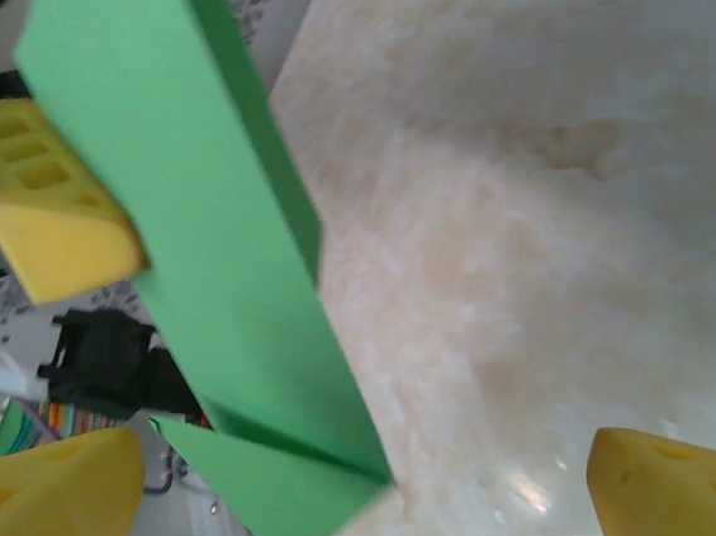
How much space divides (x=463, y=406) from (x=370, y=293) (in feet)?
0.373

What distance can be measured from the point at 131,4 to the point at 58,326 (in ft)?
1.395

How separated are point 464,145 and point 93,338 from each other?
353 millimetres

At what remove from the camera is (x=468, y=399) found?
24.0 centimetres

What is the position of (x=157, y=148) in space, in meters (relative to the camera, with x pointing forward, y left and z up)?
(0.095, 0.038, 0.023)

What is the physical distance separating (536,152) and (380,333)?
14.0 centimetres

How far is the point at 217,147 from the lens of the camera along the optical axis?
0.082m

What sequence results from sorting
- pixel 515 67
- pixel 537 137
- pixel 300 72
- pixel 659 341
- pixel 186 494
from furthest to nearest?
1. pixel 300 72
2. pixel 186 494
3. pixel 515 67
4. pixel 537 137
5. pixel 659 341

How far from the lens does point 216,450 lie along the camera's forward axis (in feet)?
0.458

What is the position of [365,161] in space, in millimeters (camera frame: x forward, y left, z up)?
(393, -6, 84)

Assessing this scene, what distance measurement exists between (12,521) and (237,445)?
0.068 metres

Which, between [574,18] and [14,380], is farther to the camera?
[14,380]

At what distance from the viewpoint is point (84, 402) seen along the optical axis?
1.392 ft

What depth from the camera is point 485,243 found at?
0.261 m

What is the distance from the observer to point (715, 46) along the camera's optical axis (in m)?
0.190

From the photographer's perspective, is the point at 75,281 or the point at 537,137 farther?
the point at 537,137

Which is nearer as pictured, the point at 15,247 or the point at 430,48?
the point at 15,247

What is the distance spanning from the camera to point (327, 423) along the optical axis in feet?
0.347

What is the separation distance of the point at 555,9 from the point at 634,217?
0.139m

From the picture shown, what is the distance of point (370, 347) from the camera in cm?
31.7

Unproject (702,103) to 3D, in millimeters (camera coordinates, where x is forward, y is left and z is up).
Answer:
(187, -132, 63)

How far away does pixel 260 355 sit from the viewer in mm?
110

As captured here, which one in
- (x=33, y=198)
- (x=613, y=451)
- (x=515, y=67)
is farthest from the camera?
(x=515, y=67)
